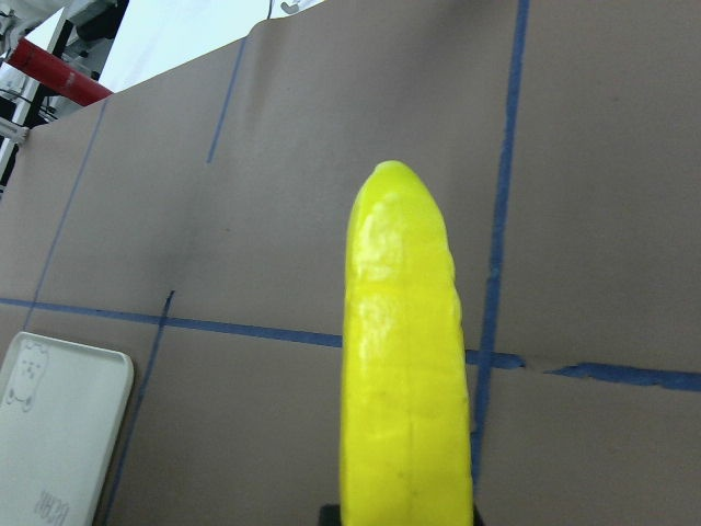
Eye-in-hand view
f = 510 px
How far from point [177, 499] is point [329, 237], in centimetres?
roughly 28.8cm
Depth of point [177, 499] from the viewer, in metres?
roughly 0.483m
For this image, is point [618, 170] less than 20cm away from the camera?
no
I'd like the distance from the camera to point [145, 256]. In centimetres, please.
roughly 67.2cm
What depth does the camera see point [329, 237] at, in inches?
roughly 18.7in
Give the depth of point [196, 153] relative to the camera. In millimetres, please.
roughly 677mm
